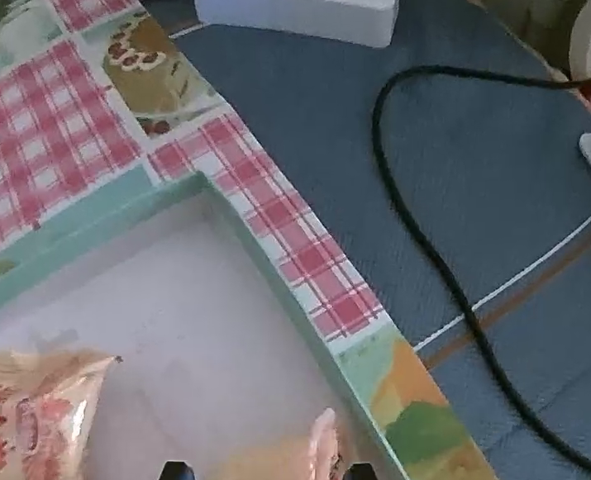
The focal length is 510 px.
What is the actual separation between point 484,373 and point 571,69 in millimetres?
206

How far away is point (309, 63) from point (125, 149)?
106 millimetres

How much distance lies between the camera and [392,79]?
253 mm

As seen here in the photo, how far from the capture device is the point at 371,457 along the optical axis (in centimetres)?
15.4

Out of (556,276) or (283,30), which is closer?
(556,276)

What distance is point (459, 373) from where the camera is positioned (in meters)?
0.185

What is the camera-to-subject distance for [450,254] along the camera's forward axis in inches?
8.21

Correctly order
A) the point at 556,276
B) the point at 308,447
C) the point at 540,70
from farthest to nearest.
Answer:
the point at 540,70, the point at 556,276, the point at 308,447

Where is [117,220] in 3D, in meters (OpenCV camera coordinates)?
(-0.069, -0.009, 0.192)

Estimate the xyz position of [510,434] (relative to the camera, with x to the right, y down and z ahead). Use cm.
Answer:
(8.4, 7.1, 17.3)

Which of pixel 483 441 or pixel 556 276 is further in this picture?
pixel 556 276

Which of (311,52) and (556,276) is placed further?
(311,52)

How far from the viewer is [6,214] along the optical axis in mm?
224

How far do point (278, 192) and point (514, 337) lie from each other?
4.61 inches

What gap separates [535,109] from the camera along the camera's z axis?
25.1cm

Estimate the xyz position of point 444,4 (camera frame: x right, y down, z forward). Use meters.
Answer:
(0.095, -0.154, 0.293)

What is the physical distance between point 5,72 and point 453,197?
26.8cm

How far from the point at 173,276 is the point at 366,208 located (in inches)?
3.41

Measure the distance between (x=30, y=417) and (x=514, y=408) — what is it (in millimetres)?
175

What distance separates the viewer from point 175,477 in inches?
3.85

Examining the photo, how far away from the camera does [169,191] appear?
0.635 feet

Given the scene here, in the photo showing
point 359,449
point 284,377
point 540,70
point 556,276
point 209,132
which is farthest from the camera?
point 540,70

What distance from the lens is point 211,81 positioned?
25.9cm
